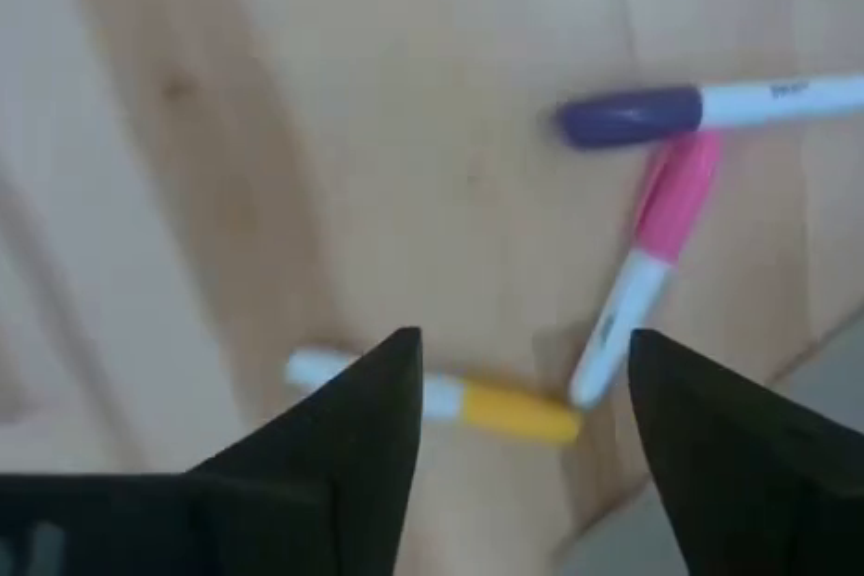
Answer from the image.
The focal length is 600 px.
What horizontal direction, left or right, takes the pink marker at (653,262) to the yellow-capped marker at (471,402) in this picture?
(1) right
(2) left
Answer: 2
Keeping the yellow-capped marker at (471,402) where it is, which way must the purple marker at (711,104) be moved to reach it, right or left?
(1) right
(2) left
Answer: 2
Should the purple marker at (711,104) go down or up in the frame in order to reach the pink marker at (653,262)?
(1) up
(2) down
Answer: 2
which way vertically in the image should the gripper go to move toward the yellow-capped marker at (471,402), down or up?
(1) down
(2) up
Answer: 1
